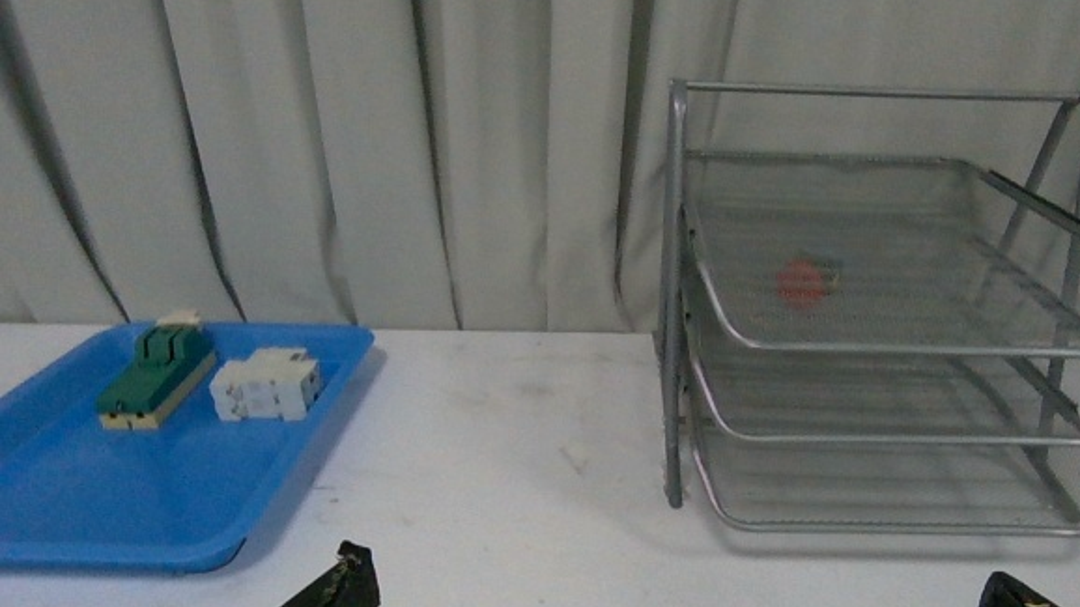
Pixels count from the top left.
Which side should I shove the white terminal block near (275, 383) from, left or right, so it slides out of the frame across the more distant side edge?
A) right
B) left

B)

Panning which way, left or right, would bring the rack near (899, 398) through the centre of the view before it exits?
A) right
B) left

A)

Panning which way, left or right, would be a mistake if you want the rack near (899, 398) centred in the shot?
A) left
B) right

A)

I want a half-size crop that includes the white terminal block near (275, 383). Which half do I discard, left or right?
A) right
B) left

A)

